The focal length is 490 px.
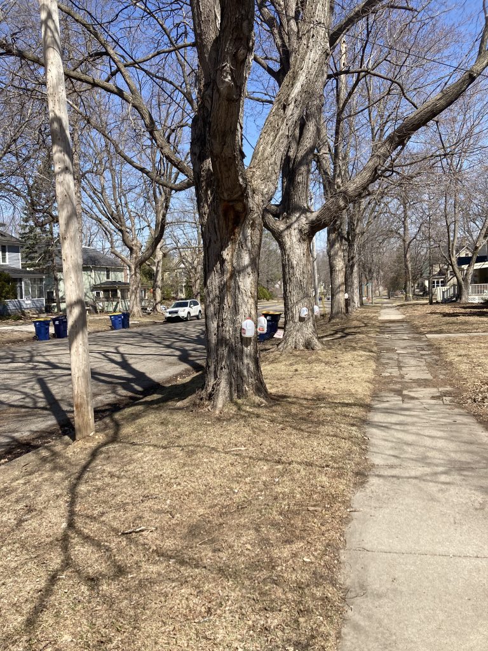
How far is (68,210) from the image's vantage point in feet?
17.8

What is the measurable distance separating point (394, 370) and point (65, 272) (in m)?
6.94

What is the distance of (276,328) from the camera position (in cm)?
1784

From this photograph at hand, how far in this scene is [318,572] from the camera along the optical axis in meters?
2.90

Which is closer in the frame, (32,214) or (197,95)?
(197,95)

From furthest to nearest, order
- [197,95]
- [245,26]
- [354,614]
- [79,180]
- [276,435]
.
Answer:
[79,180] → [197,95] → [276,435] → [245,26] → [354,614]

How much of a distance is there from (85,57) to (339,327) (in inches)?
539

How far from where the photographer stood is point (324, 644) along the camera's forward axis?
2.31 meters

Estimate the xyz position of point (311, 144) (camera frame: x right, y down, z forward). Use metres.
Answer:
(1.71, -4.56, 12.24)

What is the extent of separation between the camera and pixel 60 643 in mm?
2363

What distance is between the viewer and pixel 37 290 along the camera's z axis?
1761 inches

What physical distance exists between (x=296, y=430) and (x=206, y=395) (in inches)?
59.0

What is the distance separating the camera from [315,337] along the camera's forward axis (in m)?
12.2

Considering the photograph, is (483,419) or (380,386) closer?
(483,419)

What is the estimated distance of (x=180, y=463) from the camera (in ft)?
15.3

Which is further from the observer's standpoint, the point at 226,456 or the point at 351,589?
the point at 226,456

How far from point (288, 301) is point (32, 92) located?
23.1 ft

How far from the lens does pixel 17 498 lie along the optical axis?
424cm

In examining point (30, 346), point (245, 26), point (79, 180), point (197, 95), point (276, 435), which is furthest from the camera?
point (79, 180)

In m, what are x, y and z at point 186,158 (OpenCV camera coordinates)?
(-2.69, -7.81, 22.73)

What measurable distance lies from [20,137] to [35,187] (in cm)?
702

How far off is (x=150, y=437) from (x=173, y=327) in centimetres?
2167

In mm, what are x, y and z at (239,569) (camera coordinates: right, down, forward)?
(-29, 1470, 2920)
